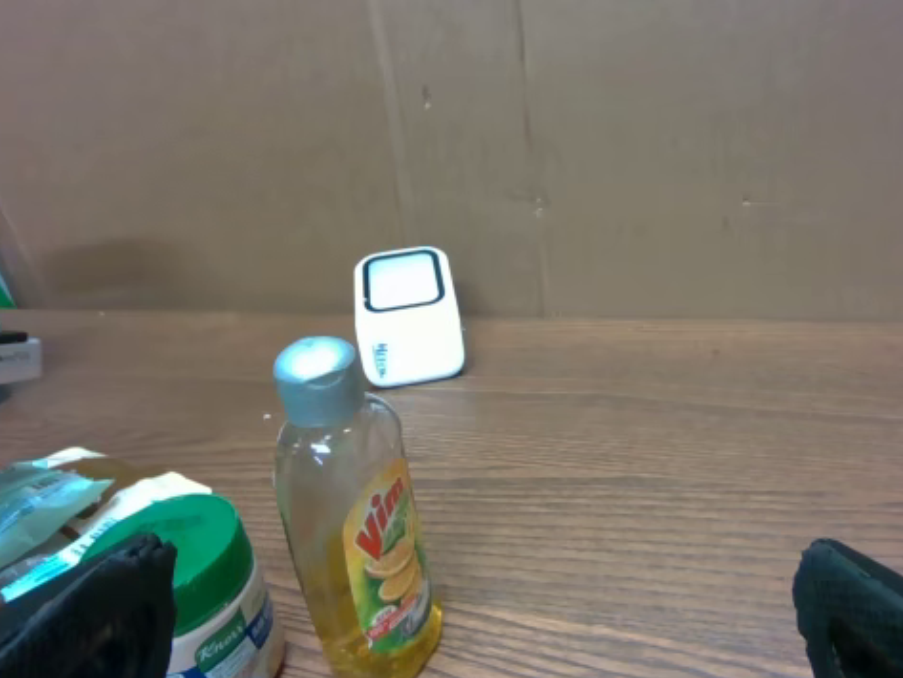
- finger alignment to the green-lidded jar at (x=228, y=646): 11.6 centimeters to the left, then 15.5 centimeters down
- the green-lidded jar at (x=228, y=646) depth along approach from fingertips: 11.0 centimeters
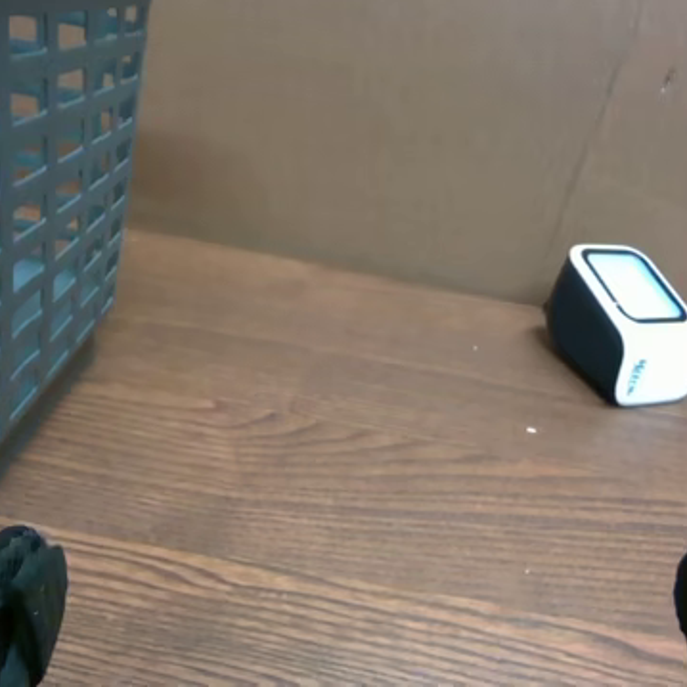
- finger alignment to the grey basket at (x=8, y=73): 11.4 centimeters to the left, then 6.2 centimeters up
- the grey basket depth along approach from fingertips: 15.5 centimeters
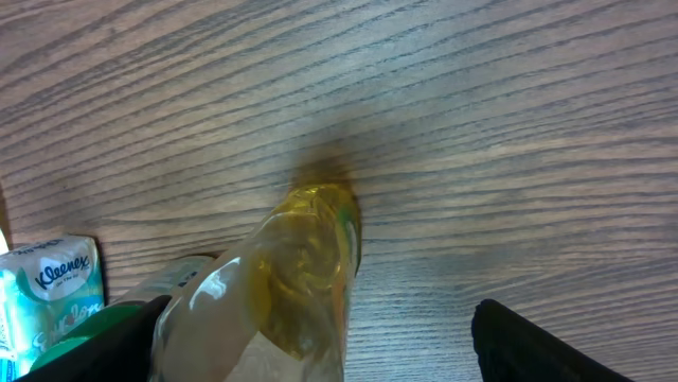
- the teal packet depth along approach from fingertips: 7.1 centimeters
